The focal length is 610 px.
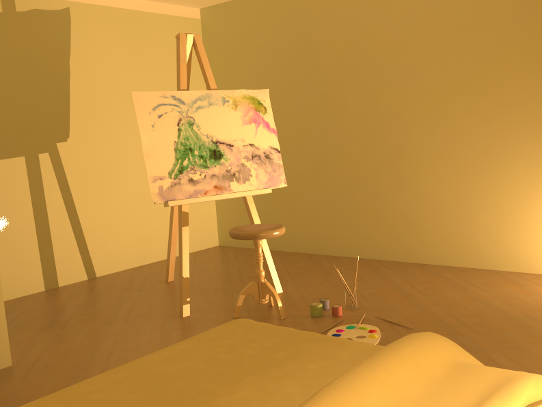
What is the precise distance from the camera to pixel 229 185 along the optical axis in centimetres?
410

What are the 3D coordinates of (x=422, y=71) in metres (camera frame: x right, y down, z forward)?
(1.17, -1.01, 4.69)

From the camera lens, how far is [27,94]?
4705 mm

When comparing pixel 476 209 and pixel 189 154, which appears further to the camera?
pixel 476 209

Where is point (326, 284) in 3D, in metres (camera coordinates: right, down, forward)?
(0.40, 0.60, 4.42)

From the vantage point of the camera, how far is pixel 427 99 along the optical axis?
185 inches

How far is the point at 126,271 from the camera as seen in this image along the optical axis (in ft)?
17.5

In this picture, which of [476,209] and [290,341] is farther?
[476,209]

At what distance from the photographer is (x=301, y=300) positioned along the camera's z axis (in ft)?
13.3

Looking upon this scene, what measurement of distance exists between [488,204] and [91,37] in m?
3.48

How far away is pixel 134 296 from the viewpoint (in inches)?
175

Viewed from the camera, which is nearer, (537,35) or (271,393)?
(271,393)

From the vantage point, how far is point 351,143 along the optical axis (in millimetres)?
5176

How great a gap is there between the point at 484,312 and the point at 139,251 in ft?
10.5

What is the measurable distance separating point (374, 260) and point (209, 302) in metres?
1.63

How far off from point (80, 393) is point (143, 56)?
4342 mm

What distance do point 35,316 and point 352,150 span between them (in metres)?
2.82

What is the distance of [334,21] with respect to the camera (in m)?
5.13

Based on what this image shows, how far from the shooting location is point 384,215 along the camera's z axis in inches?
199

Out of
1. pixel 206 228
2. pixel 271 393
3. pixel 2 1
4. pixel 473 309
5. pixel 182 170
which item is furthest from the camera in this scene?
pixel 206 228

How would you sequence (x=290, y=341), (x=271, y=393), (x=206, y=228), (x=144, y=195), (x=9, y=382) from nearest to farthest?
(x=271, y=393) → (x=290, y=341) → (x=9, y=382) → (x=144, y=195) → (x=206, y=228)

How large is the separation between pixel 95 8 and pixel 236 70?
4.63 ft

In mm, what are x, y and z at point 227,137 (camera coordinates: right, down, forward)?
(-295, -453, 4160)
